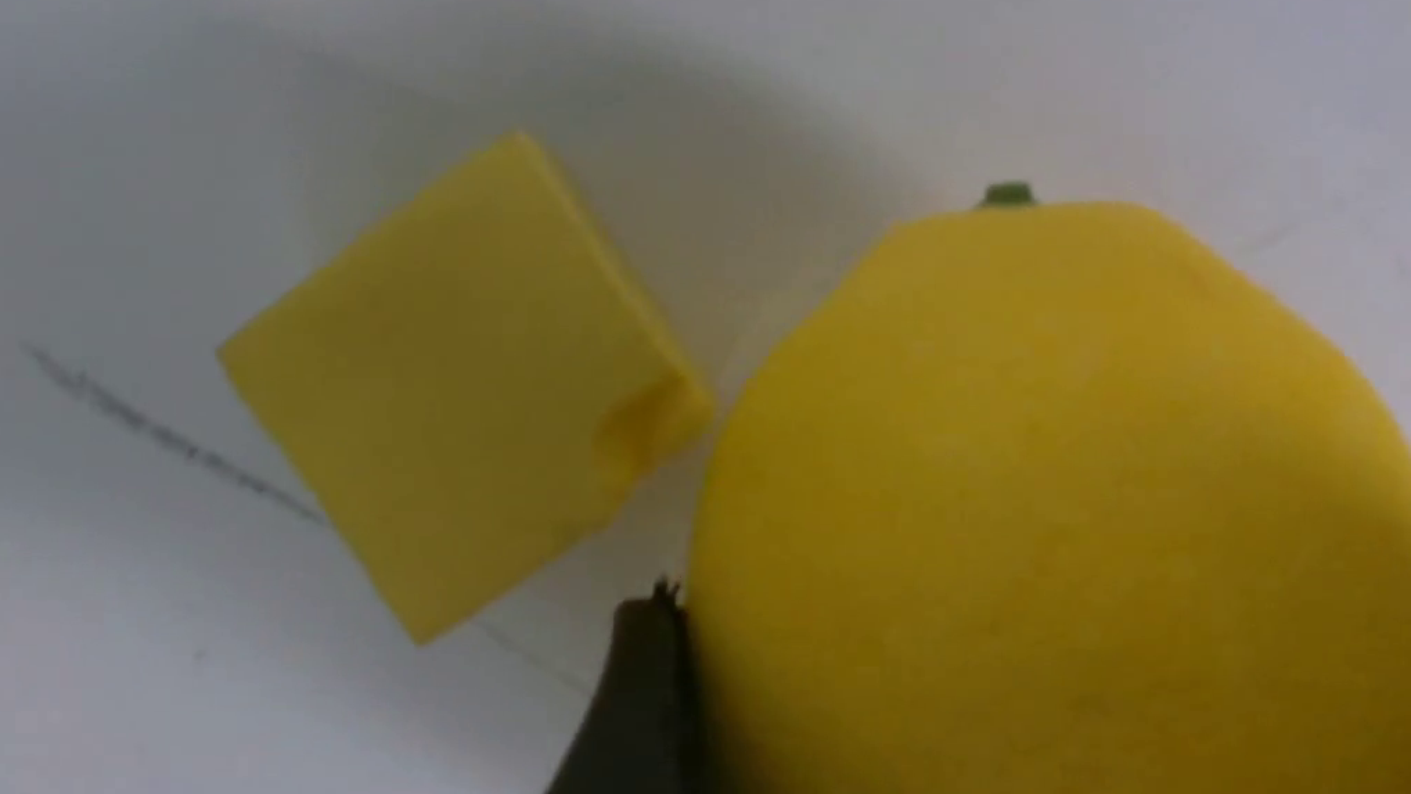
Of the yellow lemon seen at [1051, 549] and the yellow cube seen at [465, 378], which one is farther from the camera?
The yellow cube, it's more distant.
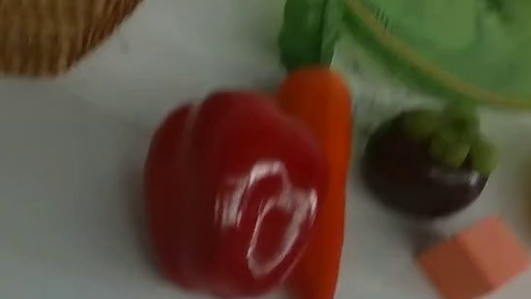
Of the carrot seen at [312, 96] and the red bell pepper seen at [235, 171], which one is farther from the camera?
The carrot, it's more distant.
